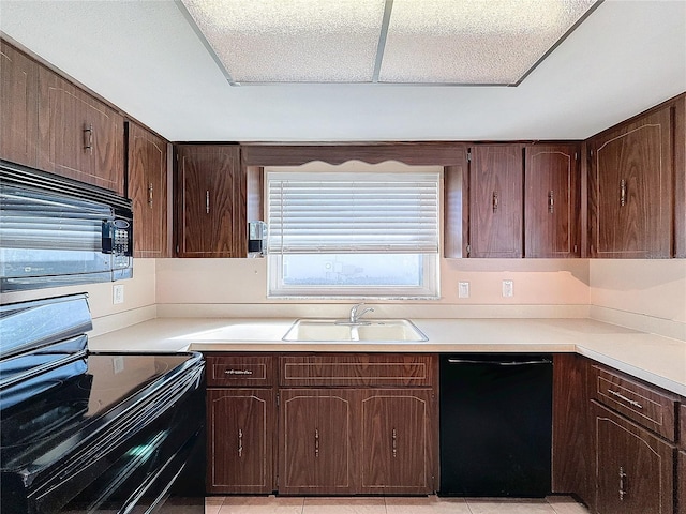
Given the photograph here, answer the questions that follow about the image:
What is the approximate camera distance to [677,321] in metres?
2.11

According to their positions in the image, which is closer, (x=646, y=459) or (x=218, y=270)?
(x=646, y=459)

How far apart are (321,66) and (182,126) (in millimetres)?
1137

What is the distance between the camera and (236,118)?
81.4 inches

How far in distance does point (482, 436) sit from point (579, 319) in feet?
3.74

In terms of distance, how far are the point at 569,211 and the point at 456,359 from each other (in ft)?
3.88

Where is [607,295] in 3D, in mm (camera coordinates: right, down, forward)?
(1643, 237, 2619)

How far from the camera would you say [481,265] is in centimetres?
279

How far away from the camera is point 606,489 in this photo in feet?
6.21

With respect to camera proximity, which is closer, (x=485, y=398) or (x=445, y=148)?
(x=485, y=398)

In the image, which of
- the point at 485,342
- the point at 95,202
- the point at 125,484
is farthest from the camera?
the point at 485,342

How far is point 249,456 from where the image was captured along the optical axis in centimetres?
216

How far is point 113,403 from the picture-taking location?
3.97ft

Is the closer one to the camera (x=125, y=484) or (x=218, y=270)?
(x=125, y=484)

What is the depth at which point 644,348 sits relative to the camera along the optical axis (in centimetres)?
194

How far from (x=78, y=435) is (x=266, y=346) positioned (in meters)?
1.15

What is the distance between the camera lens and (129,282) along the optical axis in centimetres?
254

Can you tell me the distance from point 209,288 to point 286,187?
854mm

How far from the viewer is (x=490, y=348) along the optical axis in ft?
6.85

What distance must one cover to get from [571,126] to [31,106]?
2.41m

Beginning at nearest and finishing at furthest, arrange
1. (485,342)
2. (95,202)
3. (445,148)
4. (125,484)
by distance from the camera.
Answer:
1. (125,484)
2. (95,202)
3. (485,342)
4. (445,148)

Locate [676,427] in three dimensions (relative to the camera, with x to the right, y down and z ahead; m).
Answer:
(1.18, 0.60, 1.49)

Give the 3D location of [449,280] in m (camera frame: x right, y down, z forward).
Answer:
(0.71, 0.15, 2.80)
